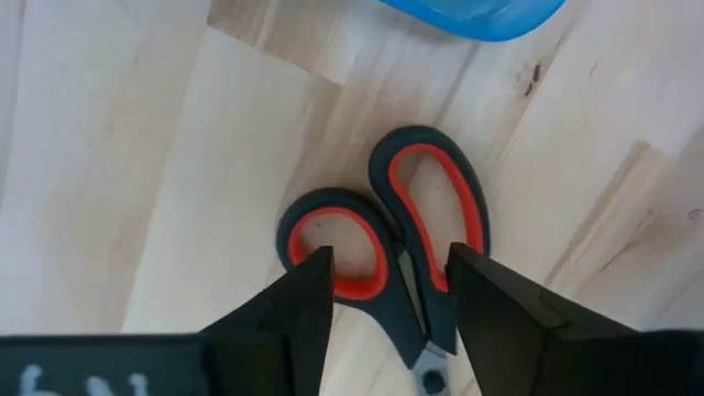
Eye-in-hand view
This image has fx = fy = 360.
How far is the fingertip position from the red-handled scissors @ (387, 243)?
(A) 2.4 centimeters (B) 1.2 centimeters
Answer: A
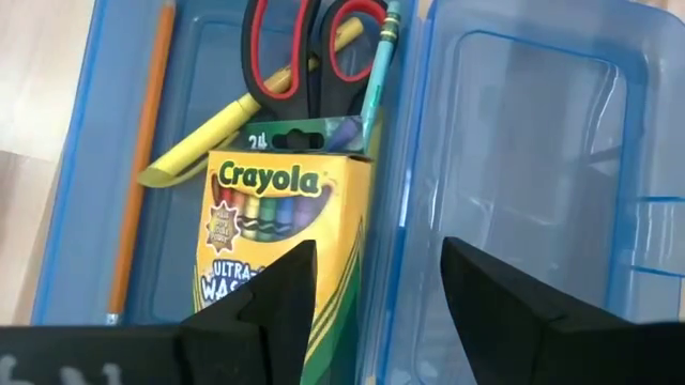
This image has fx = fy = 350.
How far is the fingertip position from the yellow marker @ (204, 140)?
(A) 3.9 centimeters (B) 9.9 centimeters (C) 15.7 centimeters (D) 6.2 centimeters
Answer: B
